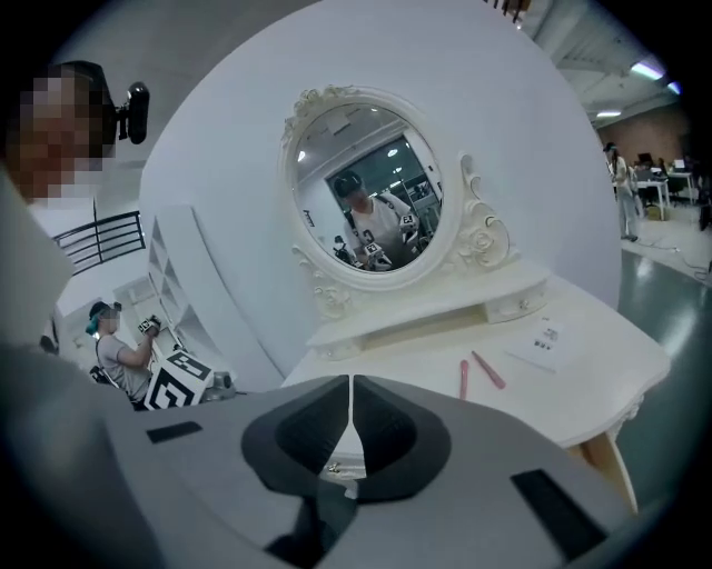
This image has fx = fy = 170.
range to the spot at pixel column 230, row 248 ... 800 mm.
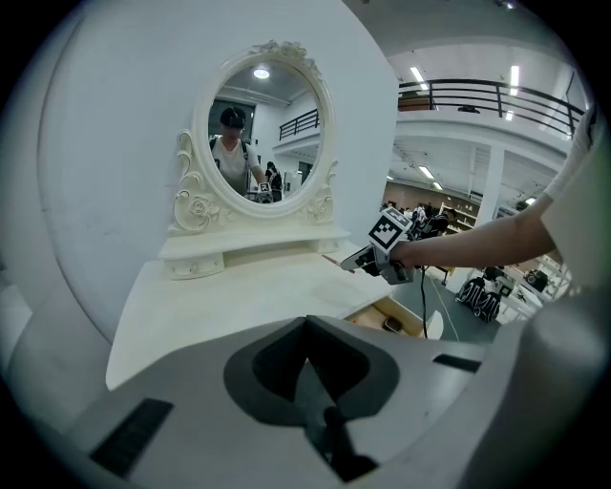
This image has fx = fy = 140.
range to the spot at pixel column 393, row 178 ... 4439 mm.
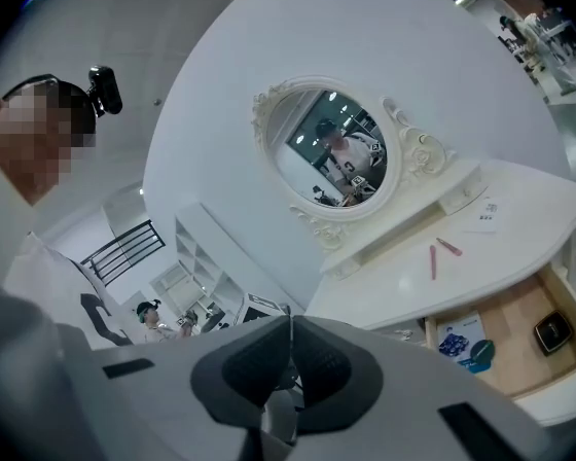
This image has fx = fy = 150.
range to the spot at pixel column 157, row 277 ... 2358 mm.
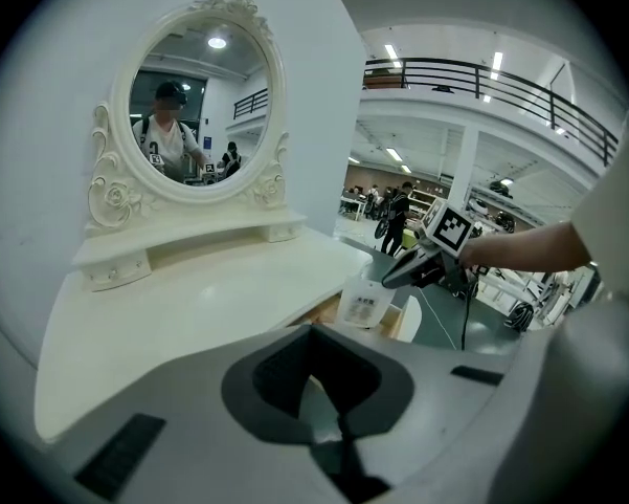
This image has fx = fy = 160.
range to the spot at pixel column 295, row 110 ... 518 mm.
